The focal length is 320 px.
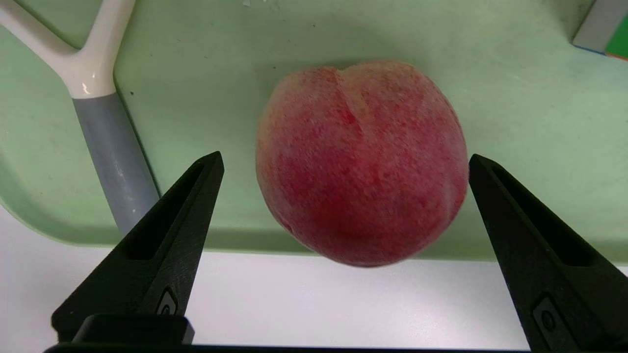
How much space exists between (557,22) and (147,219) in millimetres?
153

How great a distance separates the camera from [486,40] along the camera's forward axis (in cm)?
12.1

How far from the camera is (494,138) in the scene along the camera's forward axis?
5.57 inches

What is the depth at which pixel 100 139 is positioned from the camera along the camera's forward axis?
0.460 feet

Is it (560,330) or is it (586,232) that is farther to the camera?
(586,232)

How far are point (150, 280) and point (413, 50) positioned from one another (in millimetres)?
118

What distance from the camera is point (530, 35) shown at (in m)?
0.119

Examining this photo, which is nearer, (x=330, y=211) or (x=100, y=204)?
(x=330, y=211)

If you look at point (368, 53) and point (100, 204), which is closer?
point (368, 53)

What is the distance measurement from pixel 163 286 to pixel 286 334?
0.191 metres

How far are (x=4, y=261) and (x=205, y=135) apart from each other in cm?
19.8

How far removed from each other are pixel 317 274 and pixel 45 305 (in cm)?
22.2

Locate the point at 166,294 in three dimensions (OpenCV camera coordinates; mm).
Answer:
(-35, 27, 74)

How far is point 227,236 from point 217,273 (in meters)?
0.044

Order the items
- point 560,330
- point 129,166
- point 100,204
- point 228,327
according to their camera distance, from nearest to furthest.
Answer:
point 560,330 → point 129,166 → point 100,204 → point 228,327

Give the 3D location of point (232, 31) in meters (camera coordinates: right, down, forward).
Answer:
(-0.034, -0.059, 0.127)

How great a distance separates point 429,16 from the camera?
11.8cm

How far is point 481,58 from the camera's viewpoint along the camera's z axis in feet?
0.408

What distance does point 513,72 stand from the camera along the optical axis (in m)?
0.126

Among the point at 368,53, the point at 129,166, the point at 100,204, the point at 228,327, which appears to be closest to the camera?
the point at 368,53

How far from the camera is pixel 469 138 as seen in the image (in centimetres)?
14.2

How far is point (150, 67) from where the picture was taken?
0.452ft

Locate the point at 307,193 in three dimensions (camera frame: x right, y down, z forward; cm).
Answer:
(-0.2, 0.4, 8.1)
